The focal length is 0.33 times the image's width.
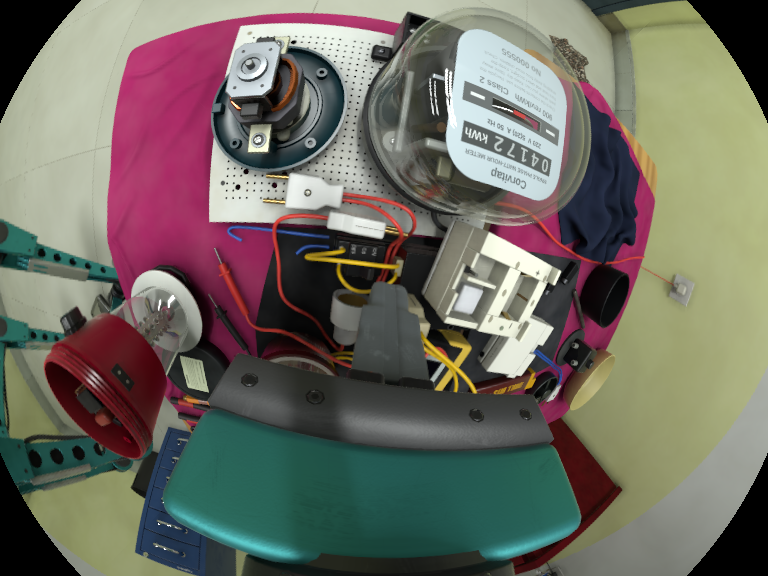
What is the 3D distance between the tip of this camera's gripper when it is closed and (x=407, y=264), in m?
0.056

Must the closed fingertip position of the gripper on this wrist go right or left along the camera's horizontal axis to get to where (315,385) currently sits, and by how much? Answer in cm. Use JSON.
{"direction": "left", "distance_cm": 1.9}

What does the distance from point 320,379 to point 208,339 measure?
243 mm

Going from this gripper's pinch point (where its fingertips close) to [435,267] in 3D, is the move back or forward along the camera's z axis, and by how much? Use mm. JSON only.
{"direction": "forward", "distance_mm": 45}

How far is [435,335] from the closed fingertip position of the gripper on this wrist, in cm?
12.1

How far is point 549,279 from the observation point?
17.0 centimetres

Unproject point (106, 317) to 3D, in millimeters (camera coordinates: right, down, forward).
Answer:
(-180, 19, 90)

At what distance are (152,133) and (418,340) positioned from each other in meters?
0.282

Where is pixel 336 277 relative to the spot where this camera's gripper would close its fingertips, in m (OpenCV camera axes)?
(-0.045, -0.019, 0.077)

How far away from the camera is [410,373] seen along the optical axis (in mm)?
84

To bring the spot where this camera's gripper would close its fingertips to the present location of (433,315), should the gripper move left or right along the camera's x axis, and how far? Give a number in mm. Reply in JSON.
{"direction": "right", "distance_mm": 44}

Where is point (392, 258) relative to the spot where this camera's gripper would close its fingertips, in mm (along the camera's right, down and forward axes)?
(6, -35, 62)

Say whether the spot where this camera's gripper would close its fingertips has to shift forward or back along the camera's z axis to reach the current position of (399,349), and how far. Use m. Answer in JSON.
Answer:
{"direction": "back", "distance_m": 0.059}

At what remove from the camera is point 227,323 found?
0.216m

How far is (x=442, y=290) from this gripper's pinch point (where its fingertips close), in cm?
5.0

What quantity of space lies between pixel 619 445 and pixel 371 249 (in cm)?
115.0

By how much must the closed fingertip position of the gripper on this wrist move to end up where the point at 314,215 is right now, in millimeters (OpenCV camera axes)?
(-52, -63, 23)

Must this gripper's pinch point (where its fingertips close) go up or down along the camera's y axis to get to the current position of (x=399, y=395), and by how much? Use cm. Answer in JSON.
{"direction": "down", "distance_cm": 1.9}

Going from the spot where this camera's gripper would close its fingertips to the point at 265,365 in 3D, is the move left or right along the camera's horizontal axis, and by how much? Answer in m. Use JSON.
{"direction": "left", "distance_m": 0.033}

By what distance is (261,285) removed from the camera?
0.717 feet
